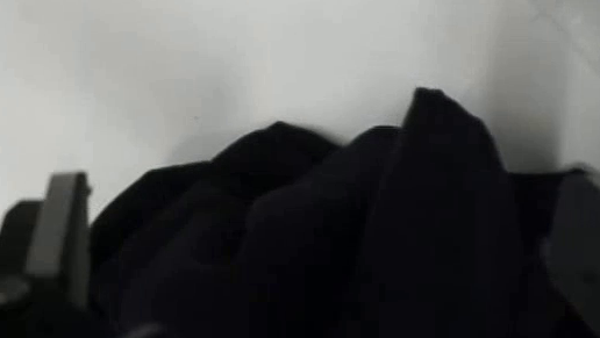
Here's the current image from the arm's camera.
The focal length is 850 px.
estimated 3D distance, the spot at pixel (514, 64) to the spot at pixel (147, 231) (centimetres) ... 17
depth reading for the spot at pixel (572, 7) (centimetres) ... 36
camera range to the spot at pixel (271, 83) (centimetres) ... 41
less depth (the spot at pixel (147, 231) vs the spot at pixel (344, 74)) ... spot at pixel (147, 231)
